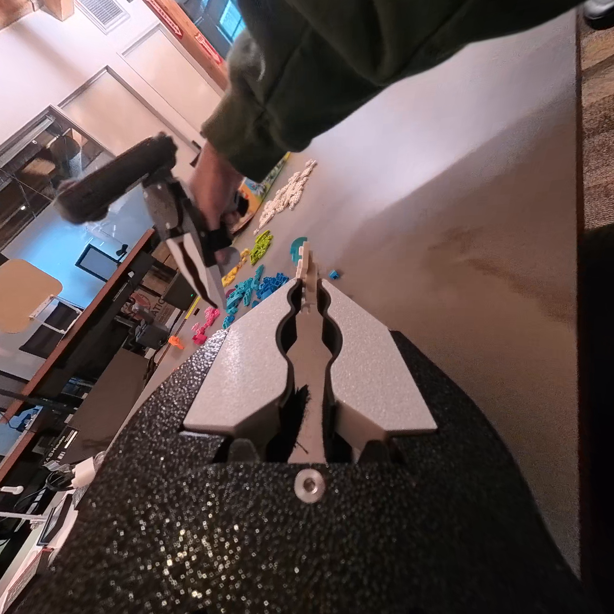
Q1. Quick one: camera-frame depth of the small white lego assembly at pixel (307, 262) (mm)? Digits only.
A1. 140

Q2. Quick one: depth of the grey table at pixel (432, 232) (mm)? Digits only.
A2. 187

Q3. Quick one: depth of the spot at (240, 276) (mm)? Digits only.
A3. 448

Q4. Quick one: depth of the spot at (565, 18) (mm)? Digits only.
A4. 209

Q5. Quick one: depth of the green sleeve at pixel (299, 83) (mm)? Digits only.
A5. 224

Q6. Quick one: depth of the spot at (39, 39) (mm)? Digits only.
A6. 2960

